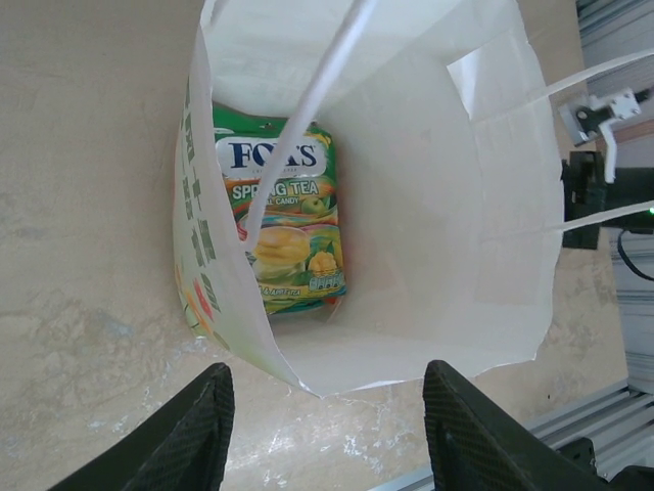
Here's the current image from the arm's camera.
Camera-to-point (635, 131) range?
=> Measured from the camera, point (635, 131) is 70.8 centimetres away.
Camera-to-point (249, 65) range?
=> Measured from the camera, point (249, 65) is 28.2 centimetres away.
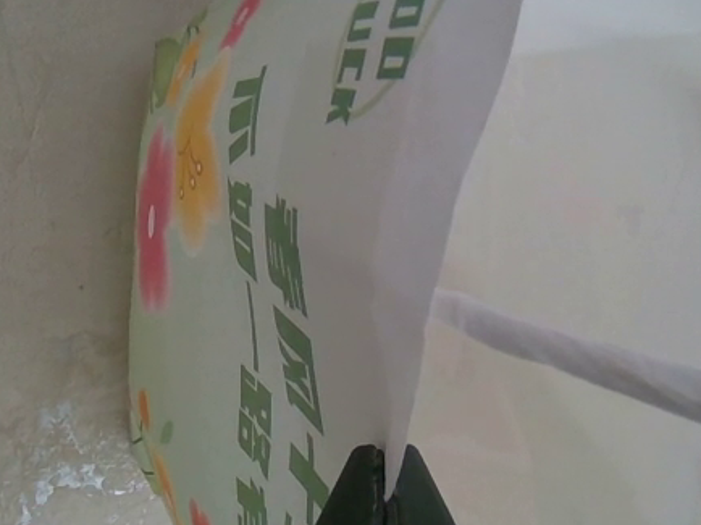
Camera-to-point (302, 454) range?
=> Measured from the camera, point (302, 454) is 11.7 centimetres away.
Camera-to-point (39, 289) range?
=> Measured from the camera, point (39, 289) is 30.3 centimetres away.
